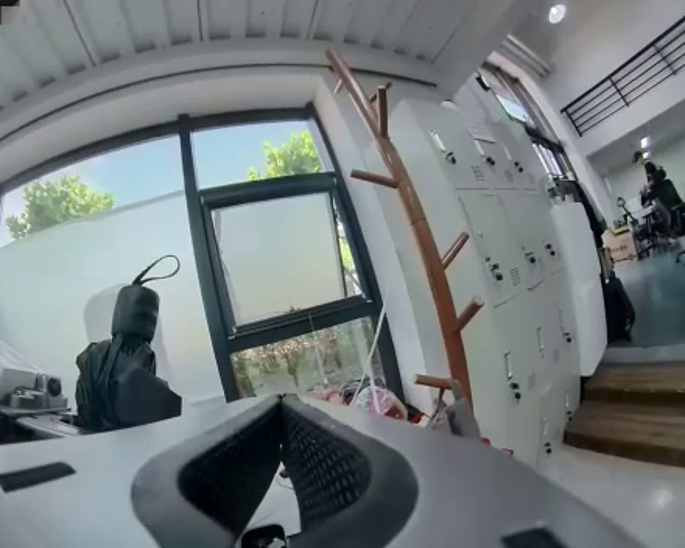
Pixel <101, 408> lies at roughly 0.09 metres from the camera.
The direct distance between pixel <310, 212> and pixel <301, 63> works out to 1.06 metres.
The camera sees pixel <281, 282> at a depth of 1.37 metres.
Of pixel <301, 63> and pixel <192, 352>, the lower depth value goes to pixel <192, 352>.
